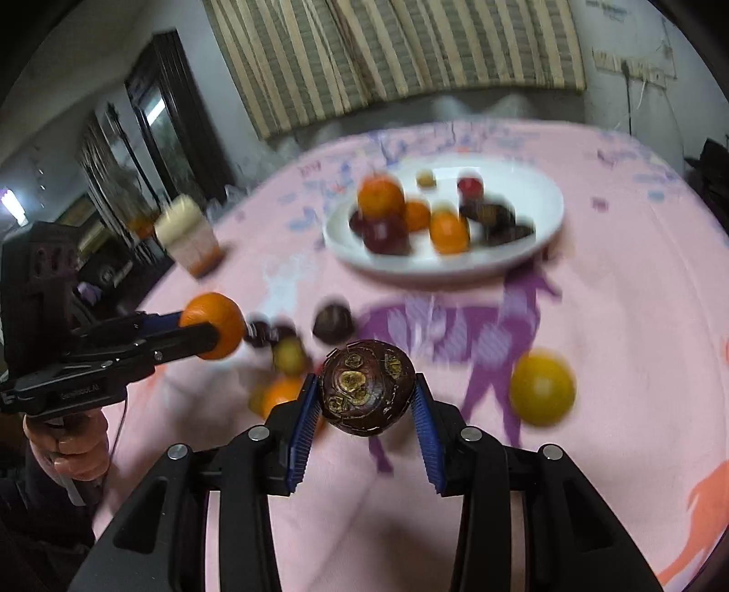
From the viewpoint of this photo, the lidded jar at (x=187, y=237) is 338 mm away.
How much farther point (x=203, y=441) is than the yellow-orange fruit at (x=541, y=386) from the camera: 69 mm.
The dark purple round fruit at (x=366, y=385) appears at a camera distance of 103 mm.
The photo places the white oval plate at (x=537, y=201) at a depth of 238 mm.
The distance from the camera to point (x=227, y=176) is 1417 mm.
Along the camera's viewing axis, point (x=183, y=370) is 251 mm out.
